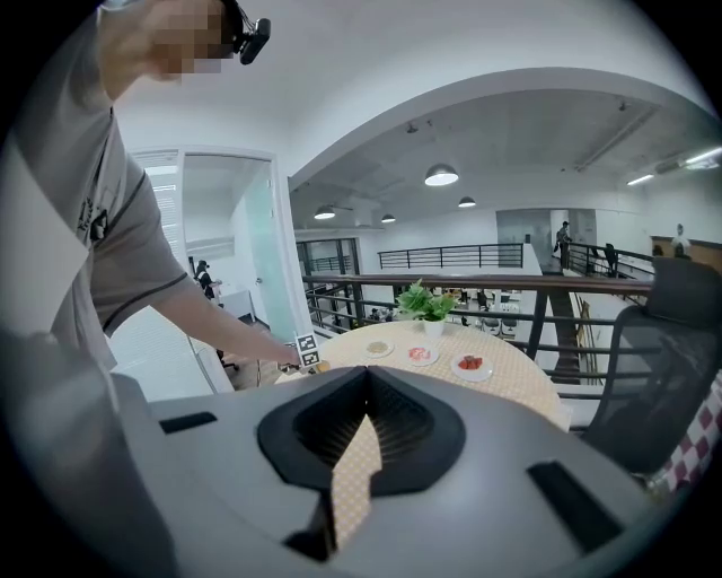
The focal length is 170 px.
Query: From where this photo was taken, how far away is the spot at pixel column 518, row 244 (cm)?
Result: 485.2 cm
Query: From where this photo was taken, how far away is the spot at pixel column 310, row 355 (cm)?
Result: 50.8 cm
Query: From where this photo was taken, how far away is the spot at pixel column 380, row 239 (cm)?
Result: 836.8 cm
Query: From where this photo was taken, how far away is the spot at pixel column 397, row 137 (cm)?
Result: 284.2 cm
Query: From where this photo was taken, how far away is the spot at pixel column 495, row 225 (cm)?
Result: 514.9 cm
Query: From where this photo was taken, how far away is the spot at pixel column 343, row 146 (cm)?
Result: 126.4 cm
